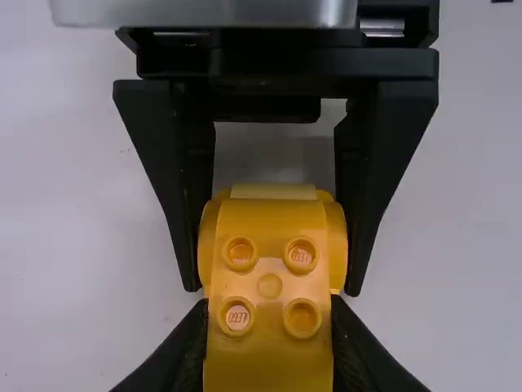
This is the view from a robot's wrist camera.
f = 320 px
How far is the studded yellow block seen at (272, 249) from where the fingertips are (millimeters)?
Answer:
21 millimeters
